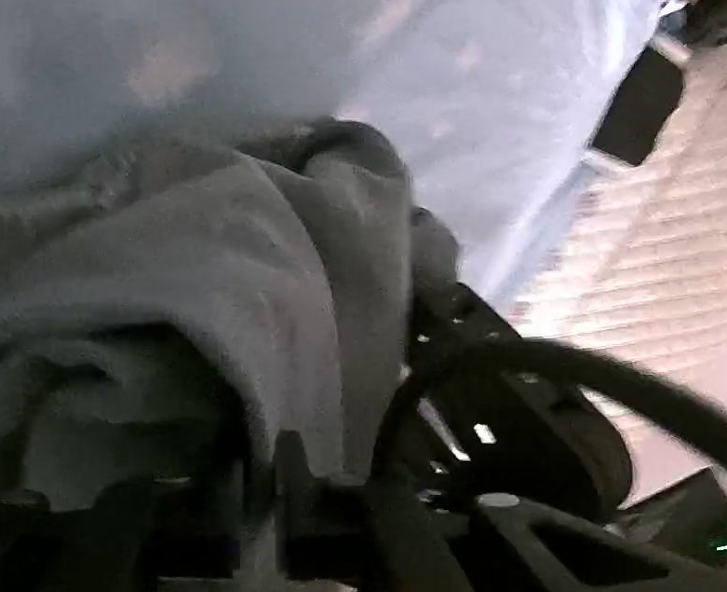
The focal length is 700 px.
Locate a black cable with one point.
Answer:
[714, 436]

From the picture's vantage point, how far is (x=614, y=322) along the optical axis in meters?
1.515

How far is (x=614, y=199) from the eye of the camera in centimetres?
142.1

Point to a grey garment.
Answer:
[167,280]

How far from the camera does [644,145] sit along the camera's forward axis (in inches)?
45.11

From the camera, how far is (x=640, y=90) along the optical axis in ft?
3.582
